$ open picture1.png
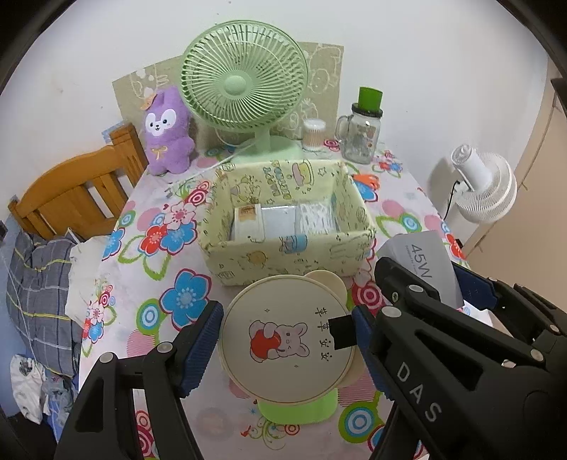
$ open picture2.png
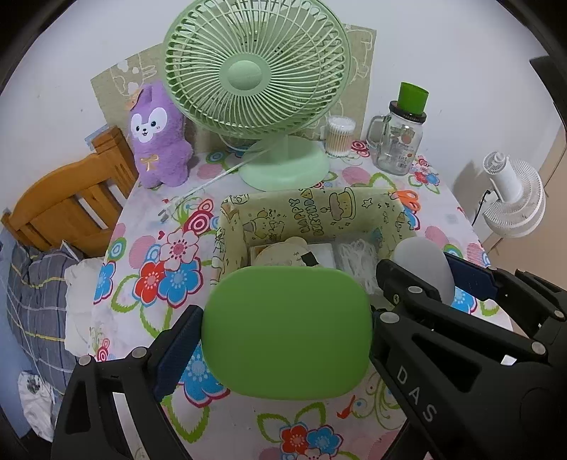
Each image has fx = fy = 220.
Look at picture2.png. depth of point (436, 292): 3 in
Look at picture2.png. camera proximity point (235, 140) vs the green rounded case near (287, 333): the green rounded case near (287, 333)
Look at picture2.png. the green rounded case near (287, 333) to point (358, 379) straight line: 2 in
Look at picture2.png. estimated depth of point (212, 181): 15 in
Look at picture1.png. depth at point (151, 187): 17 in
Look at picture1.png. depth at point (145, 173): 19 in
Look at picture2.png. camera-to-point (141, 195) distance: 15 in
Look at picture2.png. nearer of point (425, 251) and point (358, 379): point (358, 379)
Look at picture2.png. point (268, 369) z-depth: 4 in
